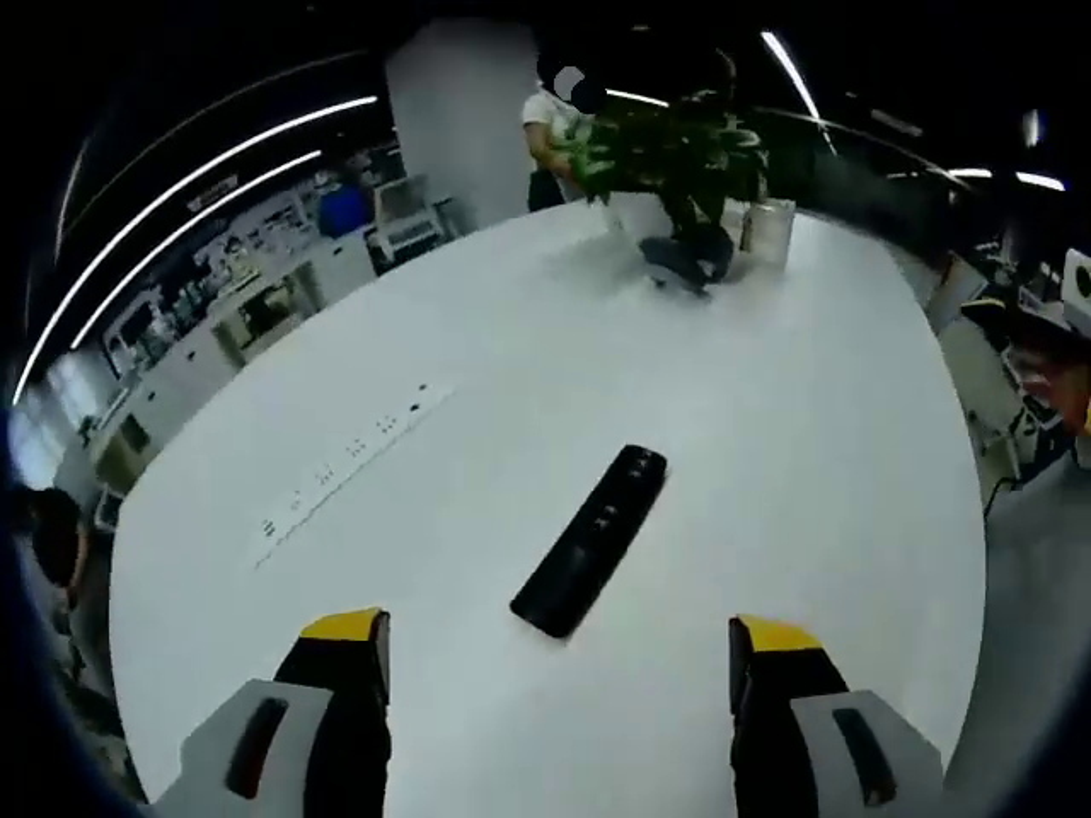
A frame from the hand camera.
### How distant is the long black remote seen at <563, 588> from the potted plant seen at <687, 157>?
Roughly 0.572 meters

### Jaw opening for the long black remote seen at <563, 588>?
Roughly 0.040 meters

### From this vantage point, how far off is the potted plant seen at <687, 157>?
Roughly 0.391 meters

